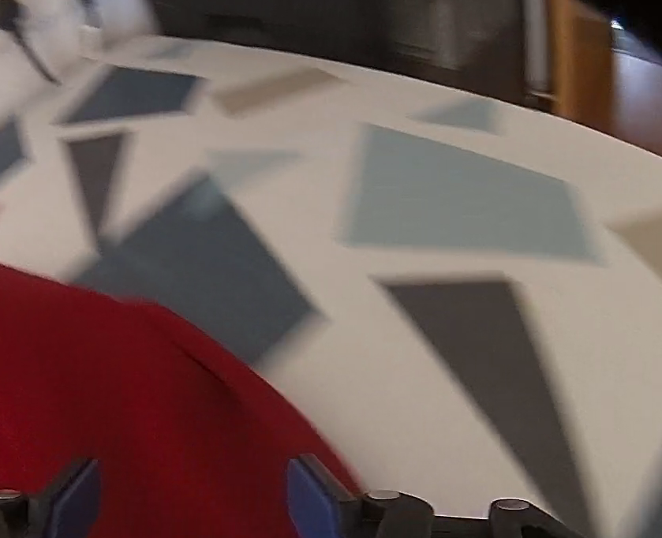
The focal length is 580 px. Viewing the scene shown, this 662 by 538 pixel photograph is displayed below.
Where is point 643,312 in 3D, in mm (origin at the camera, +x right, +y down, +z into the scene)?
(136, 15, 227)

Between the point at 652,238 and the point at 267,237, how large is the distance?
192mm

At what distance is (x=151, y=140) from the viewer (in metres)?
0.378

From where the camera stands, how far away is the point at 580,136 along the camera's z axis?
31.6 centimetres

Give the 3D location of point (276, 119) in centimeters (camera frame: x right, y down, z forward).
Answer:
(-3.2, -9.6, 37.0)

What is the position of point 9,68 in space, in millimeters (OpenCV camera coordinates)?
(-279, -191, 455)

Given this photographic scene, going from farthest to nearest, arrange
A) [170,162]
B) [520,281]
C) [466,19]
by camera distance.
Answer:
[466,19] > [170,162] > [520,281]

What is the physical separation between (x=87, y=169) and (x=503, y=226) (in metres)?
0.264

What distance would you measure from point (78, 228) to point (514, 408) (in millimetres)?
255

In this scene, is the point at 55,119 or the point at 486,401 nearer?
the point at 486,401

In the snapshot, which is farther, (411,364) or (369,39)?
(369,39)

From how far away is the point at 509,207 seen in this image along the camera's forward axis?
0.282 metres

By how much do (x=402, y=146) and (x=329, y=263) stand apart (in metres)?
0.097

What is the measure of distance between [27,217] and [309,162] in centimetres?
18.2

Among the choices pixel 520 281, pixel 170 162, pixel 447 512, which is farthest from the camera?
pixel 170 162

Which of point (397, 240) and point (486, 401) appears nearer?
point (486, 401)

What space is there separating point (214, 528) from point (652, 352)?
0.592ft

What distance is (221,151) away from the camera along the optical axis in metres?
0.353

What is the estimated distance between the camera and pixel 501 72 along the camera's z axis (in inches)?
23.19

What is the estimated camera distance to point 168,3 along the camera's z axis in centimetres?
51.4

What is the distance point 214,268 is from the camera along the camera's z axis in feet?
0.921

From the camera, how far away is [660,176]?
284mm

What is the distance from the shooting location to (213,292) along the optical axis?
27.0 centimetres
